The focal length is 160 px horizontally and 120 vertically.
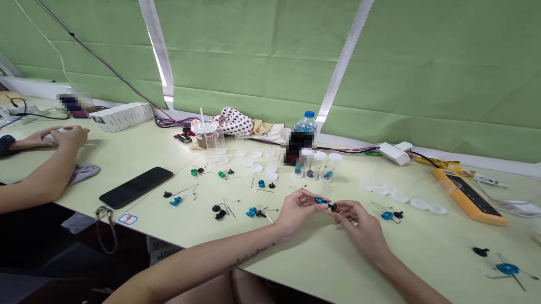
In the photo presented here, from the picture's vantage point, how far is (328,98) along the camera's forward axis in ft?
1.99

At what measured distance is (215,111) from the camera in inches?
29.95

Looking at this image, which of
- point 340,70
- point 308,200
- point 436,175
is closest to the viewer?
point 308,200

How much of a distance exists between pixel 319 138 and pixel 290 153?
240mm

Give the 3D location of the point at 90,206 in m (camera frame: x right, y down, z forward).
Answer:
(-0.429, 0.171, 0.382)

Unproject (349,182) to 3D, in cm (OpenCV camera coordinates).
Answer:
(24.3, 12.4, 53.1)

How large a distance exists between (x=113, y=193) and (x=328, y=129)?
0.75m

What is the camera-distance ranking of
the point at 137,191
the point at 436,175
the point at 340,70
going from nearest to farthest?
the point at 137,191 → the point at 340,70 → the point at 436,175

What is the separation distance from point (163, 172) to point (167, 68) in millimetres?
659

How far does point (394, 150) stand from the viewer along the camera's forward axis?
1.994 feet

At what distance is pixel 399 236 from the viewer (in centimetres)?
38.9

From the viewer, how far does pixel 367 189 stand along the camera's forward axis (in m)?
0.52

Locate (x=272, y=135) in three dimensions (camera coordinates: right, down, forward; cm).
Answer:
(0.9, -10.1, 72.3)

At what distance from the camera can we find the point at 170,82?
2.489 ft

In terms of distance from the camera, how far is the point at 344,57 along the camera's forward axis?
0.51 metres

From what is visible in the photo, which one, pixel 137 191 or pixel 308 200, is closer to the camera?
pixel 308 200

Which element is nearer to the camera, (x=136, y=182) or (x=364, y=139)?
(x=136, y=182)

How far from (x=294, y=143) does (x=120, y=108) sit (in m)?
0.85

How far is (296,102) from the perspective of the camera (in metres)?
0.64

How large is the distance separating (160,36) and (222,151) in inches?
26.69

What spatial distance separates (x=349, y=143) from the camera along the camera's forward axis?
0.68 metres

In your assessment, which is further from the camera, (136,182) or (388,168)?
(388,168)

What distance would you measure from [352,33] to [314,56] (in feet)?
0.40
